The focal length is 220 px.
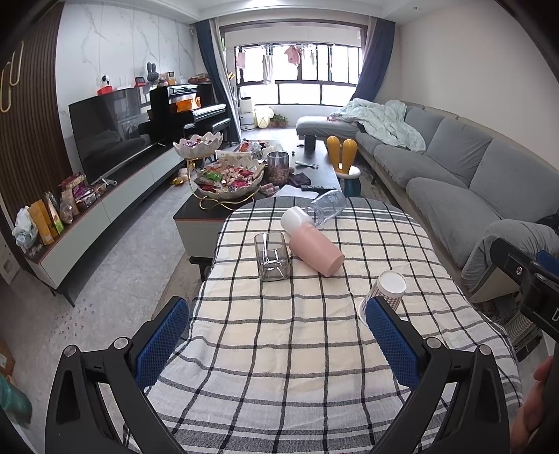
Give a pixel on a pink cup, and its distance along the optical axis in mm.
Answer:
(314, 251), 421 mm

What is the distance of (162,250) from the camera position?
124.9 cm

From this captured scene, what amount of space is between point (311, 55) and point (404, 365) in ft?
16.011

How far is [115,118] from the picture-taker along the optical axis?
1.340 m

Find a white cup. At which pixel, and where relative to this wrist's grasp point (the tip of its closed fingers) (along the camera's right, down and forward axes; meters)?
[295,218], offset (0.045, -0.078, 0.374)

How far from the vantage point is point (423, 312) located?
1.119 feet

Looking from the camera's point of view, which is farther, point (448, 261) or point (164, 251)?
point (164, 251)

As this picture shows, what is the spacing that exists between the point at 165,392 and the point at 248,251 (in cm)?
35.2

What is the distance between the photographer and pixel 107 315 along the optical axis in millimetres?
839

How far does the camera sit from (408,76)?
6.790 feet

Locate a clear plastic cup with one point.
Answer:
(328, 206)

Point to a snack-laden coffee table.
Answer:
(245, 182)

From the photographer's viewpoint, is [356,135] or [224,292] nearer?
[224,292]

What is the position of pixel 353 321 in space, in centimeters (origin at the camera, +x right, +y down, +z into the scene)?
(13.7, 15.1, 34.7)

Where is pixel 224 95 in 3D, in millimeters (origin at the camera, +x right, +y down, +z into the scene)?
(-834, -2266, 2837)

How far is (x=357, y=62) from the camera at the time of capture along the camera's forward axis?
3.225 metres

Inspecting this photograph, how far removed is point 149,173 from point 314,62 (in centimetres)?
398.9

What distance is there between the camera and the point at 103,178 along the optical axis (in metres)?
1.287

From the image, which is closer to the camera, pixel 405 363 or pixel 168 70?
pixel 405 363

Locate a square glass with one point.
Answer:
(273, 257)

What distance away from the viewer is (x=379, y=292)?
0.300 meters

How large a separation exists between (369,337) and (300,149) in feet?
4.629
